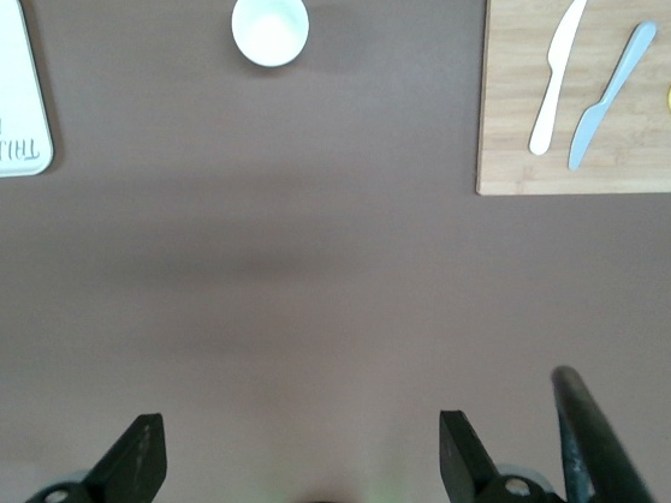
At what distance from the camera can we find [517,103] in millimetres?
540

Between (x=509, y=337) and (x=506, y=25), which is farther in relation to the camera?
(x=509, y=337)

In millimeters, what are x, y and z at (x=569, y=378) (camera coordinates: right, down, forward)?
(64, 35, 127)

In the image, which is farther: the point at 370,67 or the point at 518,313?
the point at 518,313

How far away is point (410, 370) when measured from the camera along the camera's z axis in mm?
651

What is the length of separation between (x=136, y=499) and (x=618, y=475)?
0.391ft

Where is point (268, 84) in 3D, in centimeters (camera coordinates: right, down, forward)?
(-7.9, -19.8, 55.0)

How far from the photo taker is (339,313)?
2.063ft

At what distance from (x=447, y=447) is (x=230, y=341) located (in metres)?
0.54

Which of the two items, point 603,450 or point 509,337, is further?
point 509,337

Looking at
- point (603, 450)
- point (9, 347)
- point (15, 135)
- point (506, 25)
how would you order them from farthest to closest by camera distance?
1. point (9, 347)
2. point (15, 135)
3. point (506, 25)
4. point (603, 450)

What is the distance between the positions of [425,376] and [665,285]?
13.34 inches

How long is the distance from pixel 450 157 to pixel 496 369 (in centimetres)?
30.2

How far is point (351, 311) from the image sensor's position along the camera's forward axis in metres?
0.63

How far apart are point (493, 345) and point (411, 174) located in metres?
0.26

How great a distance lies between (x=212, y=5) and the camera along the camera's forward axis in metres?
0.53

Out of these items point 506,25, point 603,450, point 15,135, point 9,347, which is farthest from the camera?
point 9,347

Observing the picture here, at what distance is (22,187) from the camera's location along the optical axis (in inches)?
23.09

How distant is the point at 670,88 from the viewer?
53.0 cm

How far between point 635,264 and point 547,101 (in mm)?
249

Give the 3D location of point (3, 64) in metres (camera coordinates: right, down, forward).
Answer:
(-0.394, -0.222, 0.543)

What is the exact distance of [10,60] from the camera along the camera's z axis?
0.54 meters

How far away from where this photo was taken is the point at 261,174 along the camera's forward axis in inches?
22.78
